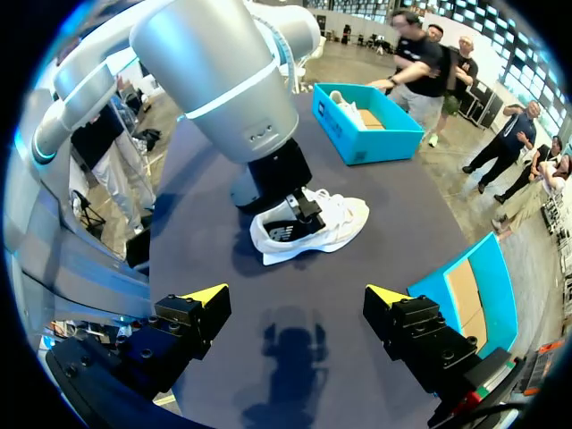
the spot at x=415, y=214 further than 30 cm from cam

Yes.

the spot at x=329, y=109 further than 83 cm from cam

No.

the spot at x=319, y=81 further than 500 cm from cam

No.

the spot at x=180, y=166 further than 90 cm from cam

No.

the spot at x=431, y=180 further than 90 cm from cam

No.

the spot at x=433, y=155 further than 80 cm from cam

Yes.

